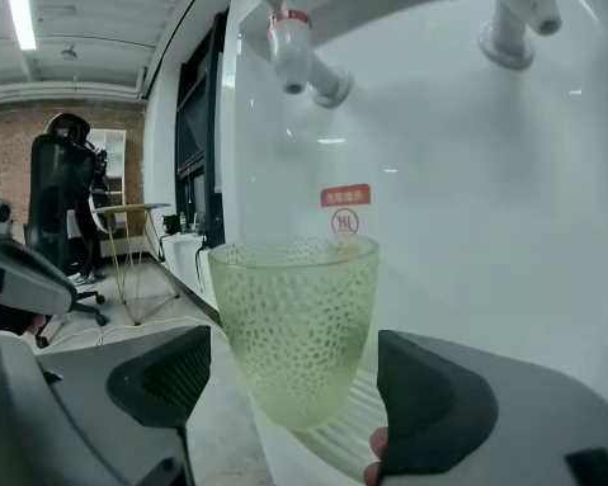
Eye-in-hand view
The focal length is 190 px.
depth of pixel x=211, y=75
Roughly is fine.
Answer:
118 centimeters
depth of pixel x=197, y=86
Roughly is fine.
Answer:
135 centimeters
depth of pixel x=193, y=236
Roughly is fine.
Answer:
152 centimeters
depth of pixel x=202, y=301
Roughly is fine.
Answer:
106 centimeters
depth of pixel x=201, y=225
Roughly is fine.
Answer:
158 centimeters
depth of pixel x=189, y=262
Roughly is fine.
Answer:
104 centimeters
